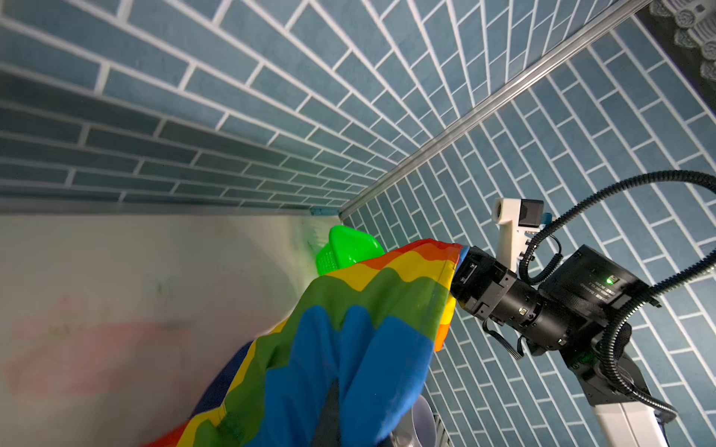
Checking: how far is the spot at x=235, y=243 from my camera right now? In inches, please.
around 20.6 inches
Estimate depth: the spot at x=589, y=324. In inches, please.
around 10.8 inches
I'm trying to figure out if the spot at x=489, y=423 or the spot at x=133, y=77 is closer to the camera. Which?
the spot at x=133, y=77
So how far away from us is the spot at x=287, y=105 in this picture? In inches, please.
around 14.9 inches
depth from camera for the spot at x=560, y=398
In inches, please.
around 26.0 inches
If I'm looking through this camera, how far away is the spot at x=585, y=137? In inches, please.
around 23.4 inches
